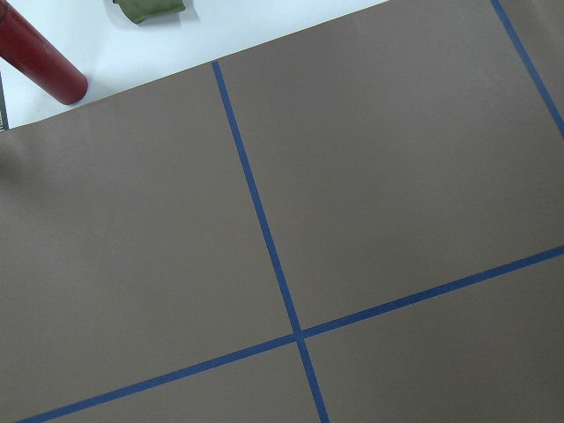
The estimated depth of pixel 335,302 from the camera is 19.8 inches.
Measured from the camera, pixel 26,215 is 22.4 inches away.
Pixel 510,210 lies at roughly 19.9 inches from the camera.
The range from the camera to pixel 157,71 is 27.9 inches.
